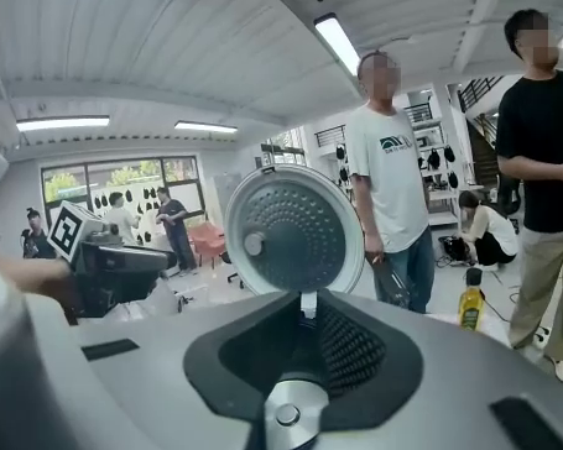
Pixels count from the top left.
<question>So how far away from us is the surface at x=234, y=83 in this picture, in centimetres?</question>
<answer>224.1</answer>
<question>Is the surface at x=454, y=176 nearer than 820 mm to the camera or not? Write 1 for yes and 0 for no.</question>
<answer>0</answer>
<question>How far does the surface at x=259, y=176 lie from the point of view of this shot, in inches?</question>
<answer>12.7</answer>
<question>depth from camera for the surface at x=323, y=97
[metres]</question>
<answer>3.001</answer>
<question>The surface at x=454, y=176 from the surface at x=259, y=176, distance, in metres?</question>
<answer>3.233</answer>
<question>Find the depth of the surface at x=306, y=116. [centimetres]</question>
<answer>363.4</answer>
